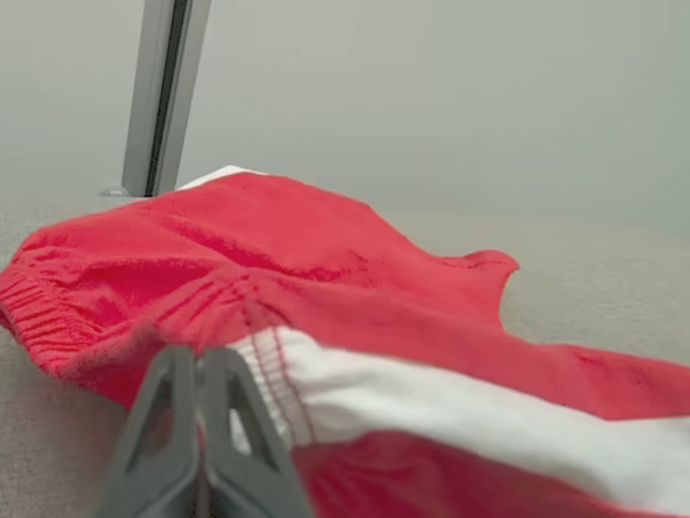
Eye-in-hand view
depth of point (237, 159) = 31 in
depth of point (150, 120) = 29 in
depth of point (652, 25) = 37 in
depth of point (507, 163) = 38 in
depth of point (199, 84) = 29 in
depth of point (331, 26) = 30 in
